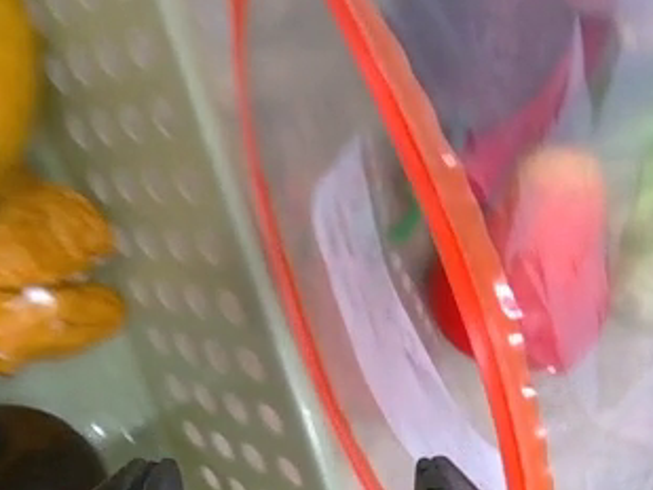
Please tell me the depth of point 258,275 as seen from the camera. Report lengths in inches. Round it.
About 8 in from the camera.
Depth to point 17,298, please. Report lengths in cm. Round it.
Approximately 23 cm.
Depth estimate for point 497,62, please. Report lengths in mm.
It's about 305 mm away.
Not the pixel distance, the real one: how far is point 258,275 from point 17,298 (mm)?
About 67 mm, straight-line.
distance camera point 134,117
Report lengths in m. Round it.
0.21 m, roughly.
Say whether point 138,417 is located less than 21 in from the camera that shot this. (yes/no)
yes
